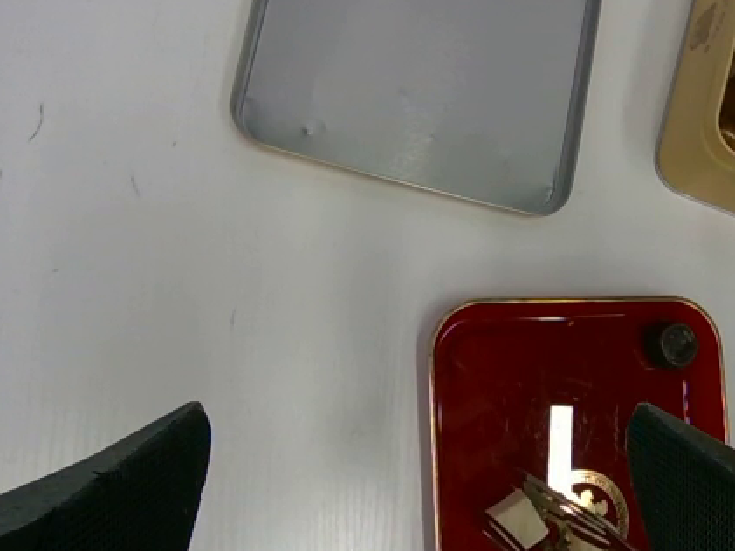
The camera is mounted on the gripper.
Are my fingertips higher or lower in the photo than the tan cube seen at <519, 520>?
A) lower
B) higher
B)

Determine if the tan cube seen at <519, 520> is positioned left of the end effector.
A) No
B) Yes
A)

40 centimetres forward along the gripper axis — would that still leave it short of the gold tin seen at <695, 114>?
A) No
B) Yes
A)

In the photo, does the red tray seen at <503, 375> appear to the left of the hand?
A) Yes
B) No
B)

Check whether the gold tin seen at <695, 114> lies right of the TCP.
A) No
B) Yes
B)

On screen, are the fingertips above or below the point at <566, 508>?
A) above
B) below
A)

